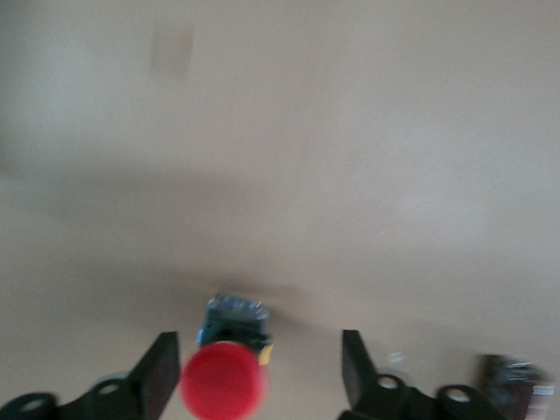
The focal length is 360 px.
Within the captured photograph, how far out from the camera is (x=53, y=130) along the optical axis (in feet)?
0.678

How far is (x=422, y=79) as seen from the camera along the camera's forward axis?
0.701 ft

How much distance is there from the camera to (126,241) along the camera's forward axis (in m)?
0.216

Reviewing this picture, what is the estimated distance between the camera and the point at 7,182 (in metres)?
0.209

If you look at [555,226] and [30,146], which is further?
[555,226]

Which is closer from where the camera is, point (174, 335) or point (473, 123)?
point (174, 335)

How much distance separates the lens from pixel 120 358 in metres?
0.223

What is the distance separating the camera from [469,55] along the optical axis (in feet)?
0.700

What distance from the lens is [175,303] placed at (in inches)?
8.72

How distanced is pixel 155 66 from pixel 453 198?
0.649 ft

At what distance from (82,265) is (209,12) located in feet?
0.551

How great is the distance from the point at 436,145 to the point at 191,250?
16.5 centimetres

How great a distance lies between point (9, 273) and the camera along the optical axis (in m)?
0.214

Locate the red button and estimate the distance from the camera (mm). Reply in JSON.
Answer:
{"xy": [223, 382], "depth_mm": 150}

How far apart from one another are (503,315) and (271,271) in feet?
0.519

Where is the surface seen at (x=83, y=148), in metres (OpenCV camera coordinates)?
(-0.115, -0.036, 0.209)

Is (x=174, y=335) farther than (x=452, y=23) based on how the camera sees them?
No

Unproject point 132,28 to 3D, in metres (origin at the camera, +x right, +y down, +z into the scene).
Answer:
(-0.084, -0.104, 0.203)
